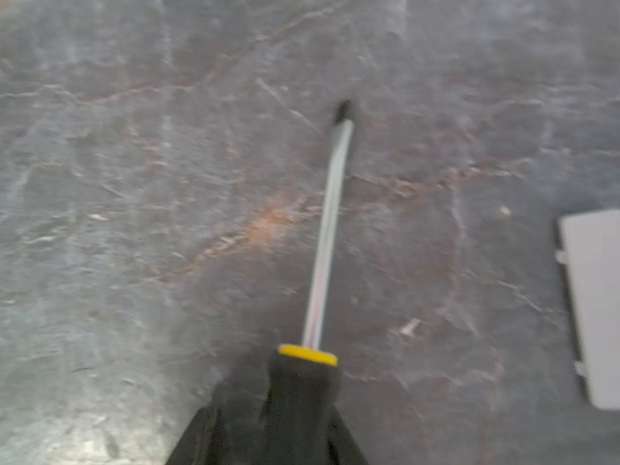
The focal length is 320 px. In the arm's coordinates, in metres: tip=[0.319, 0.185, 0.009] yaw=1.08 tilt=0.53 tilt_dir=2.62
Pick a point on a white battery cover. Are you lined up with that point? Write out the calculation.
White battery cover: pixel (605, 311)
Spot straight below the gripper: (266, 426)
Offset right in the image ≈ 0.107 m
Offset up in the image ≈ 0.035 m
Image right, in the arm's axes = (cos(yaw), sin(yaw)) = (cos(1.08), sin(1.08)) = (0.471, 0.882)
Image up, in the arm's axes = (-sin(yaw), cos(yaw)) = (-0.882, 0.471)
Move = offset right * image right + offset up * image up = 0.107 * (0.471, 0.882) + 0.035 * (-0.882, 0.471) = (0.020, 0.111) m
Goal = tip + move = (0.319, 0.185) + (0.020, 0.111) = (0.339, 0.296) m
Distance to move = sqrt(0.020^2 + 0.111^2) = 0.113 m
Lined up (within 0.02 m)? 0.113 >= 0.02, so no
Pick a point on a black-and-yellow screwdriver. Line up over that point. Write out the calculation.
Black-and-yellow screwdriver: pixel (326, 238)
Spot straight below the gripper: (266, 426)
Offset right in the image ≈ 0.019 m
Offset up in the image ≈ 0.056 m
Image right, in the arm's axes = (cos(yaw), sin(yaw)) = (cos(1.08), sin(1.08)) = (0.471, 0.882)
Image up, in the arm's axes = (-sin(yaw), cos(yaw)) = (-0.882, 0.471)
Move = offset right * image right + offset up * image up = 0.019 * (0.471, 0.882) + 0.056 * (-0.882, 0.471) = (-0.040, 0.043) m
Goal = tip + move = (0.319, 0.185) + (-0.040, 0.043) = (0.279, 0.228) m
Distance to move = sqrt((-0.040)^2 + 0.043^2) = 0.059 m
Lined up to begin with (within 0.02 m)? 0.059 >= 0.02, so no
